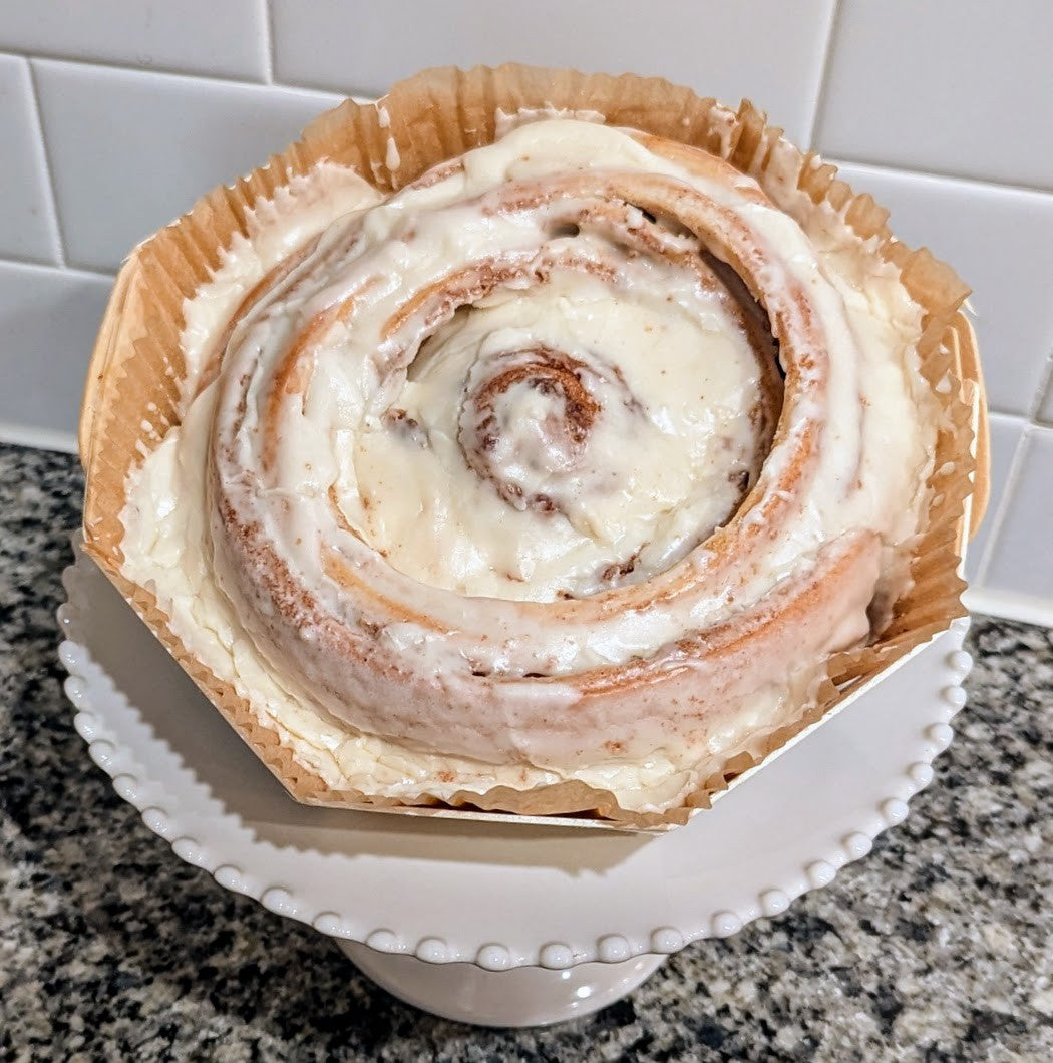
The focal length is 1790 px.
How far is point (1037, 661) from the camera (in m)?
0.70
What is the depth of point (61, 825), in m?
0.62
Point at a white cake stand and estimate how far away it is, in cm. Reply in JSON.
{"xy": [498, 875], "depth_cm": 49.4}
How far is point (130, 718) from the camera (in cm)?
52.7
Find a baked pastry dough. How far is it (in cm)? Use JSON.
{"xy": [534, 443], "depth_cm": 51.4}
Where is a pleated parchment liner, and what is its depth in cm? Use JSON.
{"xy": [424, 142], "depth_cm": 58.0}
